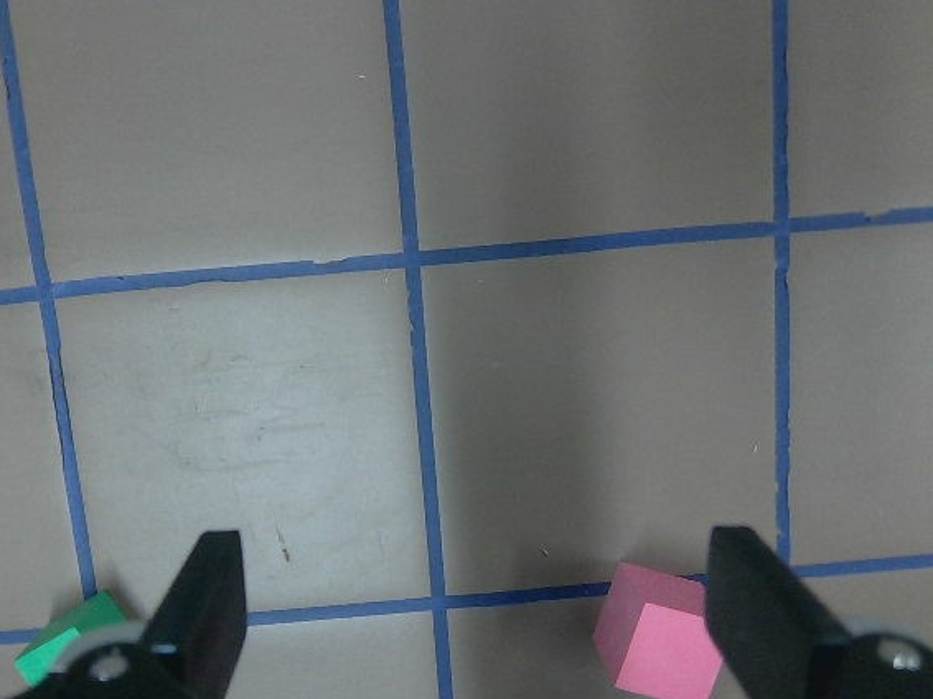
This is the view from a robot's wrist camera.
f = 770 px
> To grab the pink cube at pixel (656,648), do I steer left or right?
right
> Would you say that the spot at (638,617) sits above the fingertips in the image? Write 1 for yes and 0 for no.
0
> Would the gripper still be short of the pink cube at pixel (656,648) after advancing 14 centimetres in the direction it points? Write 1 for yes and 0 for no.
1
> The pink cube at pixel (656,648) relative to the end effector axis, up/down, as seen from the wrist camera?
down by 20.9 centimetres
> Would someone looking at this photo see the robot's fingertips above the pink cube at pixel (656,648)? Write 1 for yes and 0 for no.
1
